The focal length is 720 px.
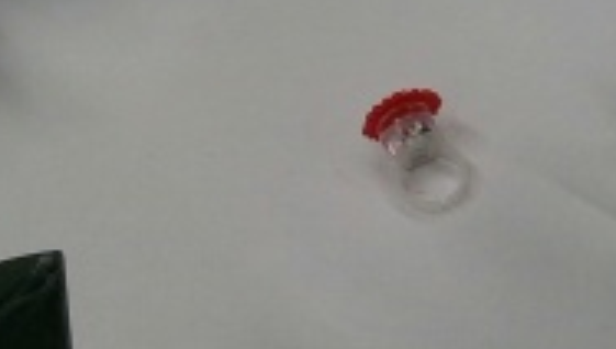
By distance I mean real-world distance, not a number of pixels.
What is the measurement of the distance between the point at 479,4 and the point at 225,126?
95 millimetres

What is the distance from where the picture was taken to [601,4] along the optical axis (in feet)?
0.746

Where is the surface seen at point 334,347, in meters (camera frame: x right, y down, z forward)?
(0.007, 0.043, 0.176)

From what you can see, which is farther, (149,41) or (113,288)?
(149,41)

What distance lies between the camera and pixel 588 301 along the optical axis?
0.537 ft

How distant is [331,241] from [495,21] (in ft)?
0.318

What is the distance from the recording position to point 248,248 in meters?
0.205

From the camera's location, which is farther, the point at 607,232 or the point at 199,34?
the point at 199,34

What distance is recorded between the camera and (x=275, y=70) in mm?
254

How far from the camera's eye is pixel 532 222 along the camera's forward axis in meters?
0.183

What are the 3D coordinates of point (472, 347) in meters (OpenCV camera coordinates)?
(0.039, 0.041, 0.165)

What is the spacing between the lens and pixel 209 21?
28.7 cm

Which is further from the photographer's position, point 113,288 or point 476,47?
point 476,47

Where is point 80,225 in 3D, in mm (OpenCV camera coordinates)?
(-73, 17, 232)

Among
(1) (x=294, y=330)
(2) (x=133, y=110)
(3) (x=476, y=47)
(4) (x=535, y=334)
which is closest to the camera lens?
(4) (x=535, y=334)

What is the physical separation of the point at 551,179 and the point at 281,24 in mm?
124

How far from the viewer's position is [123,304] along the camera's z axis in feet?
0.674

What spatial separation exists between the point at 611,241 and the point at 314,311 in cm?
7.6

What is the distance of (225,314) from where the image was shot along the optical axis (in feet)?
0.631

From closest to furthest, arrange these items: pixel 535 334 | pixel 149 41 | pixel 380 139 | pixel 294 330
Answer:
pixel 535 334, pixel 294 330, pixel 380 139, pixel 149 41

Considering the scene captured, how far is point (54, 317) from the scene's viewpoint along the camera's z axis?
0.076 m

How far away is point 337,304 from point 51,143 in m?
0.137

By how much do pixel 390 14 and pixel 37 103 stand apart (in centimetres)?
14.0
